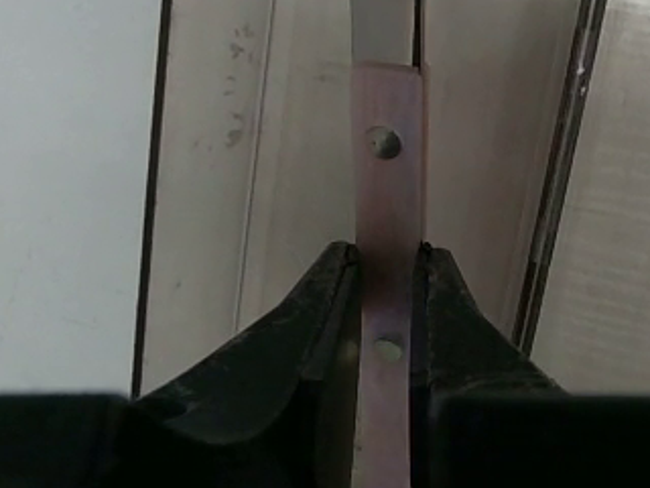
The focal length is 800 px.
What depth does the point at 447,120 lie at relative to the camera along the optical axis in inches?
7.94

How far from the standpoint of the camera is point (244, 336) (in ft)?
0.333

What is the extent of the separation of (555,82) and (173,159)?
0.106 metres

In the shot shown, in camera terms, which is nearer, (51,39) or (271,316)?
(271,316)

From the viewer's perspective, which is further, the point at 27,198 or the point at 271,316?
the point at 27,198

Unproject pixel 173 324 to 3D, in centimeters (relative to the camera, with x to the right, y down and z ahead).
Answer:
(-4.4, 2.3, 24.3)

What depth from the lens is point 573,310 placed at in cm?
21.0

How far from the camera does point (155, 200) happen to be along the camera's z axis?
23.2 cm

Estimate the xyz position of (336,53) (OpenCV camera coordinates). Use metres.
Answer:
(0.003, -0.049, 0.205)

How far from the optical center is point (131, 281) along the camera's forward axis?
243 mm

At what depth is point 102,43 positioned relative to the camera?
222 millimetres

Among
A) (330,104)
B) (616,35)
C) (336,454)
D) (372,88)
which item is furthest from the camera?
(330,104)

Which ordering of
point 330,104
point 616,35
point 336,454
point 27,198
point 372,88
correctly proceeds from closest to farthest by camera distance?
point 336,454 → point 372,88 → point 616,35 → point 330,104 → point 27,198

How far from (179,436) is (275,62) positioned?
0.177m

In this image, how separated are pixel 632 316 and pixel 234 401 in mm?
155

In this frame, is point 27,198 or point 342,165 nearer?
point 342,165

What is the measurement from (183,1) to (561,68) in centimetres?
10.0

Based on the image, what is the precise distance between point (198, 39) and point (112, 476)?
0.614 feet

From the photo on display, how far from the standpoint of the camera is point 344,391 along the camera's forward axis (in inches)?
4.21

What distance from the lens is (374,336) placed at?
0.144 metres

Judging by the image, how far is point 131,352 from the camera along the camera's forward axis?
25.0 centimetres

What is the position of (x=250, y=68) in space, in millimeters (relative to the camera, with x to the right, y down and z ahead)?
(-19, -47, 213)

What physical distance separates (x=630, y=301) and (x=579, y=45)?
0.227 feet
